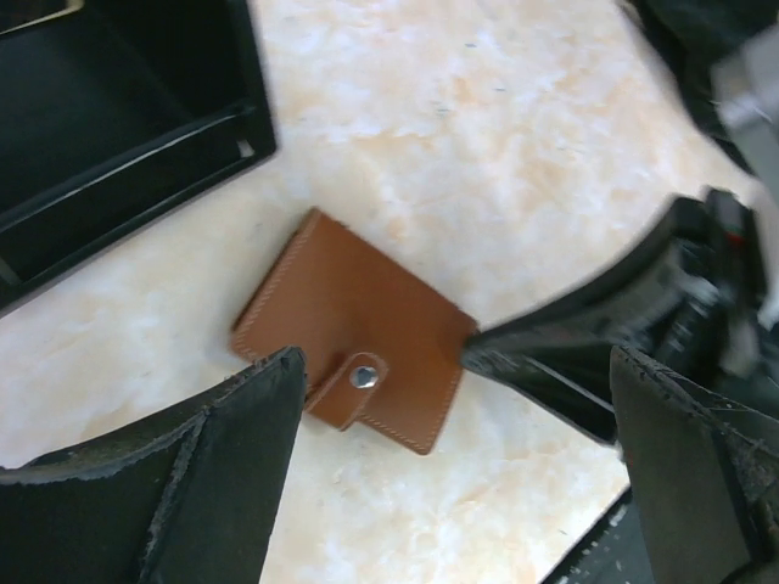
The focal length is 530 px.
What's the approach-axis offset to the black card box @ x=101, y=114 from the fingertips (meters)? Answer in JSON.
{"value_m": 0.109}
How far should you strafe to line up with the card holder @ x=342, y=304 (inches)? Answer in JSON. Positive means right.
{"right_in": -2.0}
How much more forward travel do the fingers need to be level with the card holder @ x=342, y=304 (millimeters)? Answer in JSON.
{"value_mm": 66}
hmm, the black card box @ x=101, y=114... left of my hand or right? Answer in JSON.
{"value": "left"}
